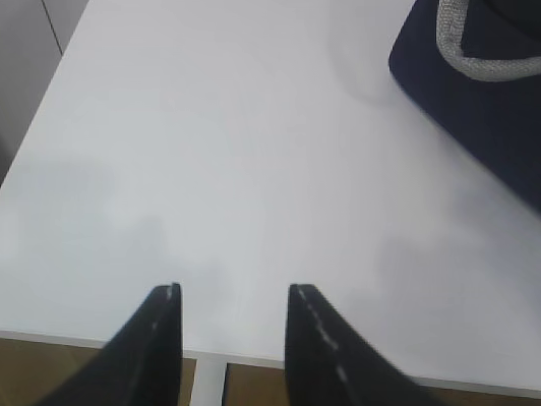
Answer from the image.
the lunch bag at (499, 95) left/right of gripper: Right.
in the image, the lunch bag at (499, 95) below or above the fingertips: Above.
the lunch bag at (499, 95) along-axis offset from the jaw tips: 23.1 cm.
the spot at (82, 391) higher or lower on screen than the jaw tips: Lower.
